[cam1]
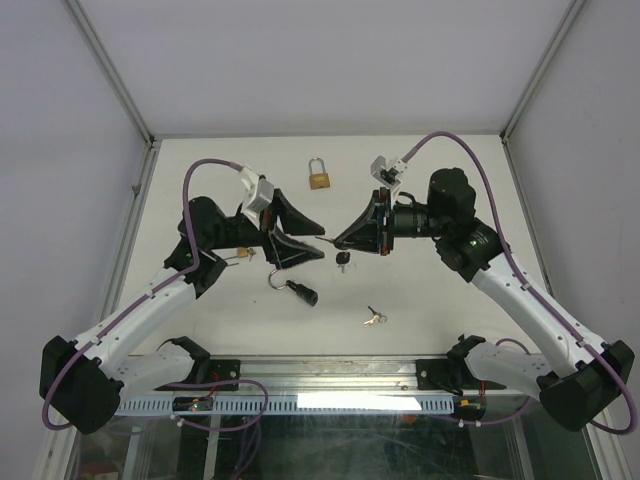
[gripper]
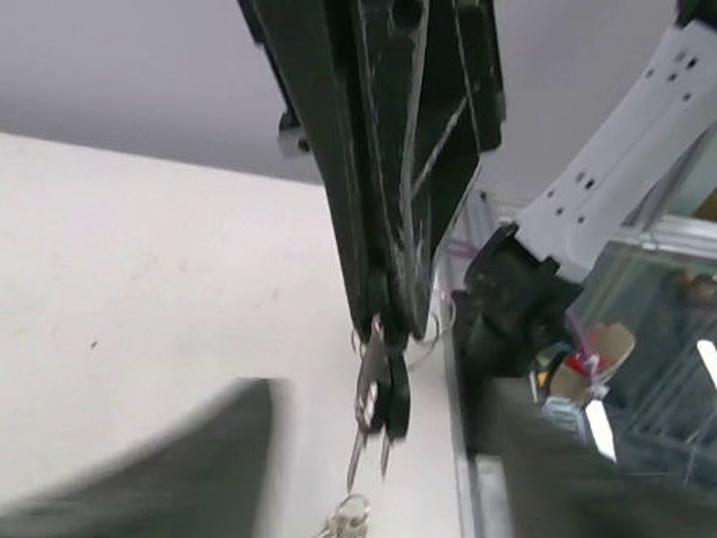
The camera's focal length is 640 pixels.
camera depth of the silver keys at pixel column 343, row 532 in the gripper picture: 45 centimetres
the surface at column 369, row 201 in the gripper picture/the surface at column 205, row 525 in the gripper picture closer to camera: the surface at column 205, row 525 in the gripper picture
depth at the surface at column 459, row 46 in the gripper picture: 18 centimetres
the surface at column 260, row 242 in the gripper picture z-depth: 68 centimetres
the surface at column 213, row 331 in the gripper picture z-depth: 57 centimetres
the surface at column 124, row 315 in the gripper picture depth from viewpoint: 57 centimetres
